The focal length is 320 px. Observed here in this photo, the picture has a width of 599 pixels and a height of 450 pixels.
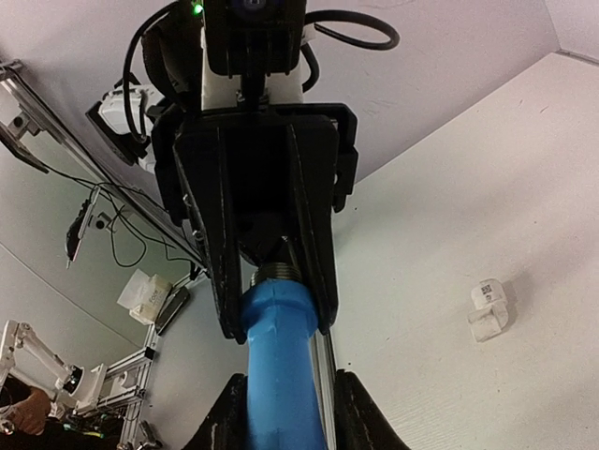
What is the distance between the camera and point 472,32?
514 mm

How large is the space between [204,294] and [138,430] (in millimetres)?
377

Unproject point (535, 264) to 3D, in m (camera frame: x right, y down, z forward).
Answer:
(0.288, 0.047, 0.306)

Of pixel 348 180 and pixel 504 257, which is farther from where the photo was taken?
pixel 504 257

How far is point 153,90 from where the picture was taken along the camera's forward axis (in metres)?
0.321

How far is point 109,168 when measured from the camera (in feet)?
2.181

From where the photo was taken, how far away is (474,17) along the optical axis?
1.626 ft

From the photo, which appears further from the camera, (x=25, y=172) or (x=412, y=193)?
(x=25, y=172)

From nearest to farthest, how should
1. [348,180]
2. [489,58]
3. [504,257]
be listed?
1. [348,180]
2. [504,257]
3. [489,58]

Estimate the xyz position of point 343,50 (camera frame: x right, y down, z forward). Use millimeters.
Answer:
(97, -332, 547)

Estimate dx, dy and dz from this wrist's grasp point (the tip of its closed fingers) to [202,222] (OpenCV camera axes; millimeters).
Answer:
(-34, -52, 17)

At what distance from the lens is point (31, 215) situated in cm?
114.1

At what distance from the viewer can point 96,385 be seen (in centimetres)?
76.7

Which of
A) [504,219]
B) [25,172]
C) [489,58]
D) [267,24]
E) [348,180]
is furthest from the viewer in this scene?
[25,172]

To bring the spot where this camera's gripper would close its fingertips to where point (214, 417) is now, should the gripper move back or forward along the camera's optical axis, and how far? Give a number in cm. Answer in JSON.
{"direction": "back", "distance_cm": 2.7}

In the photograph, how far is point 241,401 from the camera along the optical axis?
7.4cm

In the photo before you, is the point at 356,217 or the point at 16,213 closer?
the point at 356,217

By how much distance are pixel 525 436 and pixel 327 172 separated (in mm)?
306

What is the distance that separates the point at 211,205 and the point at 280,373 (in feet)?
0.208

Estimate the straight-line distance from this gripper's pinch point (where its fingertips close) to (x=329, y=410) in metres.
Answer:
0.329

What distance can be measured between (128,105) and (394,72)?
49.1 cm

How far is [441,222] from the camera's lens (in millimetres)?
457

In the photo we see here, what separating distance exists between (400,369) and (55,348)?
7.532 feet

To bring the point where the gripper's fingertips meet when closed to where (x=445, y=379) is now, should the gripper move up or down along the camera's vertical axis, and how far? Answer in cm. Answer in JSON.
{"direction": "down", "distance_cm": 11.7}

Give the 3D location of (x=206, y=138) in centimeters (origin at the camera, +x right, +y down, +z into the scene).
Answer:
(-3.5, -3.5, 12.5)

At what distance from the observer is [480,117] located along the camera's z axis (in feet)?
1.787

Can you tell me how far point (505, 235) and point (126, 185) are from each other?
2.493 feet
